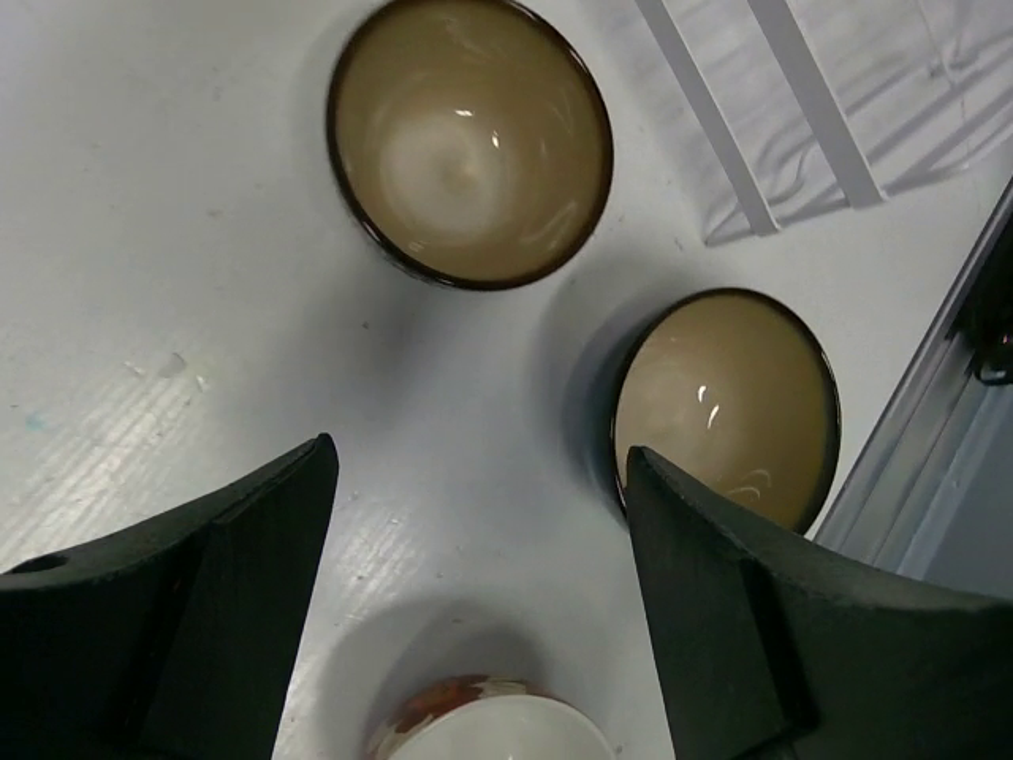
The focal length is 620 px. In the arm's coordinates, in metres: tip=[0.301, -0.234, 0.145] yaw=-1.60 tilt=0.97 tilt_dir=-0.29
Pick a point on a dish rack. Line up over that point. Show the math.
Dish rack: at (831, 106)
Going straight down, the gripper lands at: (387, 433)
Offset right in the image ≈ 0.147 m
Offset up in the image ≈ 0.127 m
Image right, in the arm's axes = (cos(yaw), sin(yaw)) = (cos(-1.60), sin(-1.60)) = (-0.029, -1.000)
Image up, in the arm's axes = (-sin(yaw), cos(yaw)) = (1.000, -0.029)
Move = offset right × image right + offset up × image up = 0.147 × (-0.029, -1.000) + 0.127 × (1.000, -0.029) = (0.123, -0.151) m
New position = tip + move = (0.301, -0.234) + (0.123, -0.151) = (0.424, -0.385) m
Length of the move = √(0.123² + (-0.151)²) = 0.195 m
Already lined up (within 0.02 m)? 0.195 ≥ 0.02, so no
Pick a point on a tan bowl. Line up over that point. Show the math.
Tan bowl: at (469, 135)
Going straight down, the gripper lands at: (387, 433)
Offset right in the image ≈ 0.031 m
Offset up in the image ≈ 0.134 m
Image right, in the arm's axes = (cos(yaw), sin(yaw)) = (cos(-1.60), sin(-1.60)) = (-0.029, -1.000)
Image up, in the arm's axes = (-sin(yaw), cos(yaw)) = (1.000, -0.029)
Move = offset right × image right + offset up × image up = 0.031 × (-0.029, -1.000) + 0.134 × (1.000, -0.029) = (0.133, -0.035) m
New position = tip + move = (0.301, -0.234) + (0.133, -0.035) = (0.434, -0.269) m
Length of the move = √(0.133² + (-0.035)²) = 0.138 m
Already lined up (within 0.02 m)? 0.138 ≥ 0.02, so no
